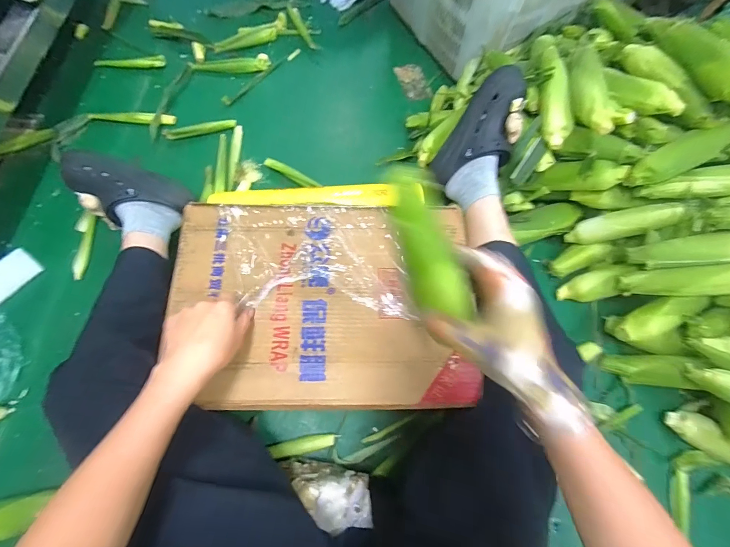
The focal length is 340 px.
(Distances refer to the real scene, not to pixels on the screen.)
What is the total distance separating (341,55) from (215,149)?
1.439 ft

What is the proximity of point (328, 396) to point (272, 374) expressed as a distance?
78 mm

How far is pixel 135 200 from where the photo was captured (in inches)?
25.54

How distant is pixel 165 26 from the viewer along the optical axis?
0.938m

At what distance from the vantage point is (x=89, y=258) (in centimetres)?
70.9

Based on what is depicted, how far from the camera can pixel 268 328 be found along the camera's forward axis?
1.546 feet

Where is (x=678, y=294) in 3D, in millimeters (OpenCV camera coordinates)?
(553, 36, 605)

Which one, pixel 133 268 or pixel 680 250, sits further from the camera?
pixel 680 250

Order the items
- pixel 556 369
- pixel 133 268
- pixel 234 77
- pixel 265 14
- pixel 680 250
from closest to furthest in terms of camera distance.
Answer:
1. pixel 556 369
2. pixel 133 268
3. pixel 680 250
4. pixel 234 77
5. pixel 265 14

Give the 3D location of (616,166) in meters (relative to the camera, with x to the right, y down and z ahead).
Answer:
(0.457, -0.194, 0.623)

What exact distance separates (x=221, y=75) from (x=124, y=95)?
257 mm

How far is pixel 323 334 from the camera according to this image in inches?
18.71

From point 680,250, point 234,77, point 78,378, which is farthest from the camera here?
point 234,77

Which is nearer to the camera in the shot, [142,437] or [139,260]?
[142,437]

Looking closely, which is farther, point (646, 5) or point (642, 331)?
point (646, 5)

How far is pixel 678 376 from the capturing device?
23.86 inches

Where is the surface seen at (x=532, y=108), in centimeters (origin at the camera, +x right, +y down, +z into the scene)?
(33.5, -33.1, 68.6)

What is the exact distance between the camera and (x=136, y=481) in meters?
0.308

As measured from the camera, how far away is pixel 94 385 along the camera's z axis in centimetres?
41.7

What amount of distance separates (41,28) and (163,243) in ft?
1.929

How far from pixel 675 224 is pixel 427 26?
0.733 meters

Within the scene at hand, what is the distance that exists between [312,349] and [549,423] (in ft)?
0.944

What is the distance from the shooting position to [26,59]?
27.89 inches
